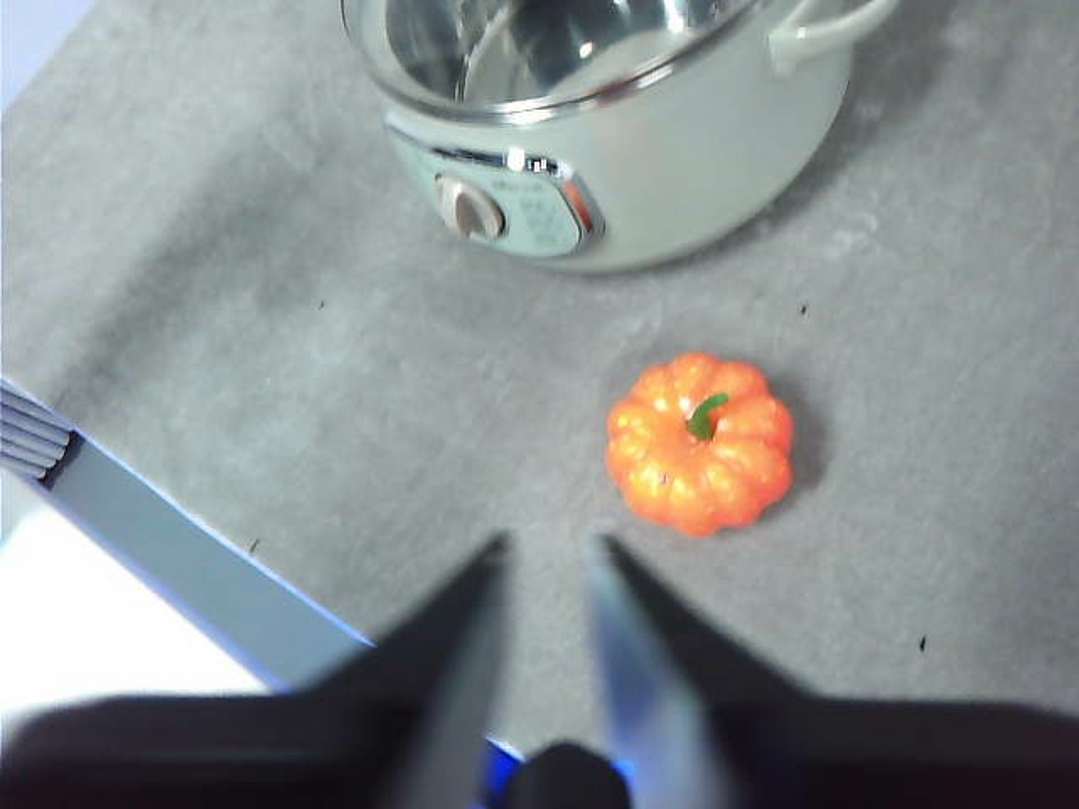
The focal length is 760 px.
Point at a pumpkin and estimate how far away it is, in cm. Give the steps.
Position in the image: (700, 442)
Opposite edges: (606, 444), (793, 444)
Size in pixels = 793 - 606 = 187 px
Physical size ≈ 8.2 cm
Depth = focal length * physical size / size in pixels = 760 * 8.2 / 187 = 33.3 cm
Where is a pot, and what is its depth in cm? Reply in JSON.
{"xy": [675, 152], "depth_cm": 33.3}
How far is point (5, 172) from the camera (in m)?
0.69
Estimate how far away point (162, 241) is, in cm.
57.9
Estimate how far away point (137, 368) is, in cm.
53.4
